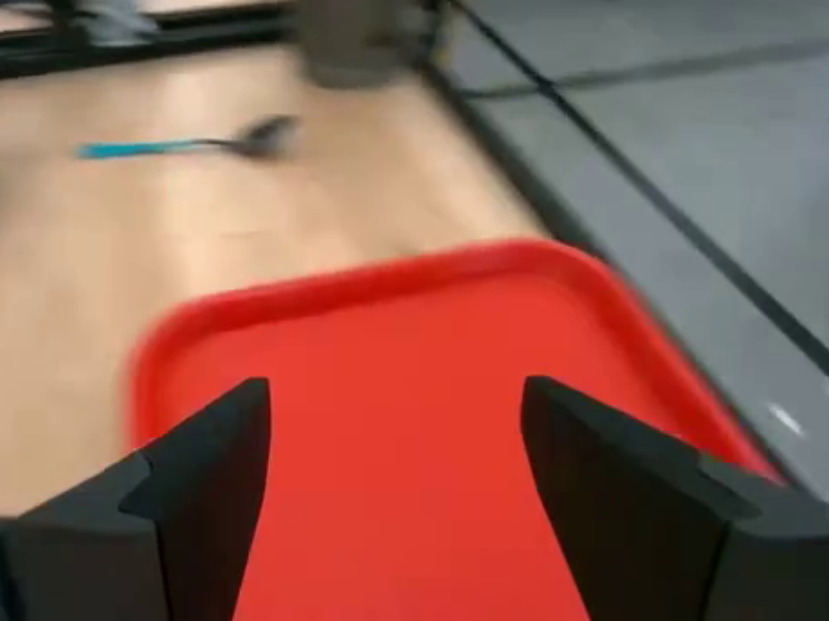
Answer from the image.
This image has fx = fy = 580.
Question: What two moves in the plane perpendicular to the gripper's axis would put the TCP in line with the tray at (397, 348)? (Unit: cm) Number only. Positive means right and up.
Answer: (+3.0, -11.4)

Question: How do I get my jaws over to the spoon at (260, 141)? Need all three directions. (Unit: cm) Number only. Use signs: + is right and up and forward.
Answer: (-7.9, +0.5, +43.9)

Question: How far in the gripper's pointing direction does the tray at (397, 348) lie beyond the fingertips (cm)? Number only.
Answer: 26.0

